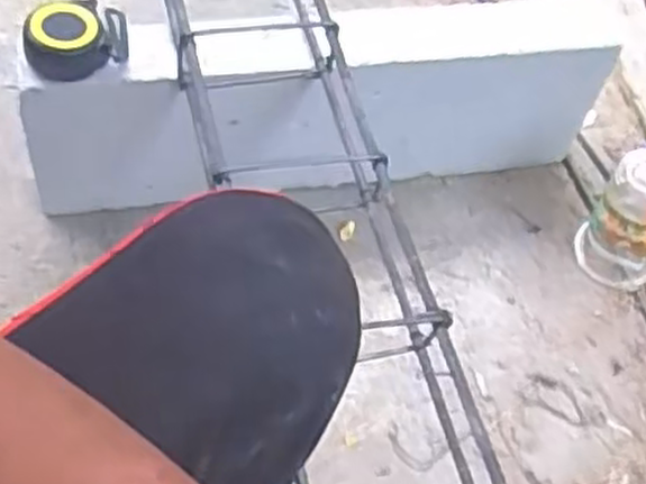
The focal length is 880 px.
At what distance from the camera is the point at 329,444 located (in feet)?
2.735

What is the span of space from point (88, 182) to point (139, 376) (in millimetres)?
559

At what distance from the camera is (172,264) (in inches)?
14.78

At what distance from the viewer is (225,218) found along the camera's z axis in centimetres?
39.1

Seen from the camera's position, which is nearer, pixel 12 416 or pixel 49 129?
pixel 12 416

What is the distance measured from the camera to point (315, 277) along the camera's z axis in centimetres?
39.2

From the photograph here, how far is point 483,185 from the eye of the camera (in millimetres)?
1036

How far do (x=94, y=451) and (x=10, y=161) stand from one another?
2.313 ft

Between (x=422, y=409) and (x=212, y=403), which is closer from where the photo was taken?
(x=212, y=403)

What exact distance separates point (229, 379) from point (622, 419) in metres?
0.619

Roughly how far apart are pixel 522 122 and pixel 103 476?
76.2cm

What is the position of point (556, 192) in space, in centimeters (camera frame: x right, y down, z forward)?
(27.0, -5.8, 102.4)

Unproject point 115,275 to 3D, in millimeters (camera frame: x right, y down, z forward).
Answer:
(-91, 14, 380)

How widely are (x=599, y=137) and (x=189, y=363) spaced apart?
869mm

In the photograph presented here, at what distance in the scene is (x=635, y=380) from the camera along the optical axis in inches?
35.64

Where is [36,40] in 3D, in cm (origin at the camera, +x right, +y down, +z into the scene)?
(-24.8, -17.4, 74.3)

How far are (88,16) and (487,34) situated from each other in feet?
1.279

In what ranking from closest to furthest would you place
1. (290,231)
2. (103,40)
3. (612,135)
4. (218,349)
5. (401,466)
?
(218,349) < (290,231) < (103,40) < (401,466) < (612,135)

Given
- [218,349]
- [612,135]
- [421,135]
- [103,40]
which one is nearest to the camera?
[218,349]

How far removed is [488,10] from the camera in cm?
90.8

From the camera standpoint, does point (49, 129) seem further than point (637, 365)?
No

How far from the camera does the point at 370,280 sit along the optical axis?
96.1cm

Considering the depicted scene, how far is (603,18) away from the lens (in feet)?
3.002
